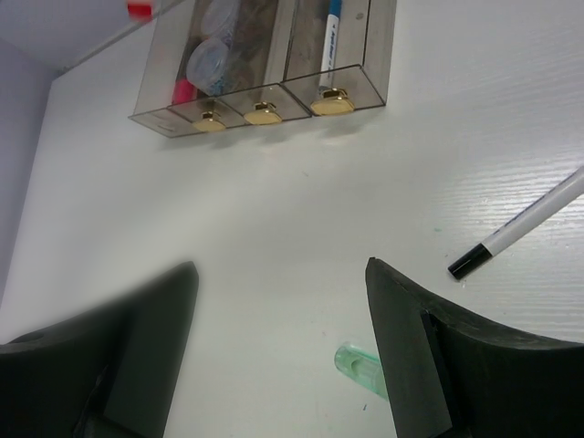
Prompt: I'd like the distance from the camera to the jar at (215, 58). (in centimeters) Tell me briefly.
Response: 41.1 cm, roughly.

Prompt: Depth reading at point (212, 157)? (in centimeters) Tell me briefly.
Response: 45.0 cm from the camera.

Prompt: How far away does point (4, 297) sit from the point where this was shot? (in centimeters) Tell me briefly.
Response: Roughly 67.9 cm.

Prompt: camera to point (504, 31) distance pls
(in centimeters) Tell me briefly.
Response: Point (504, 31) sits about 29.3 cm away.

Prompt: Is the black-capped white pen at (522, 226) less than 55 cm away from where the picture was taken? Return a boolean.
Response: True

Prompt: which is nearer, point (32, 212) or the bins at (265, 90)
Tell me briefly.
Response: That would be the bins at (265, 90).

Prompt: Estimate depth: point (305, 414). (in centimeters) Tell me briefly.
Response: I'd estimate 30.8 cm.

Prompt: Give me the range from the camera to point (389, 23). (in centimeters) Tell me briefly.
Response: Point (389, 23) sits about 35.4 cm away.

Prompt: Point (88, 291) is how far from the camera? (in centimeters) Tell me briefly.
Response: Somewhere near 52.8 cm.

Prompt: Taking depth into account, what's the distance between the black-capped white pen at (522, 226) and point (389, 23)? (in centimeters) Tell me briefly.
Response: Close to 23.5 cm.

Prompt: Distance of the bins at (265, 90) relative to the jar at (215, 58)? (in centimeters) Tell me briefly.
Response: That's roughly 11.1 cm.

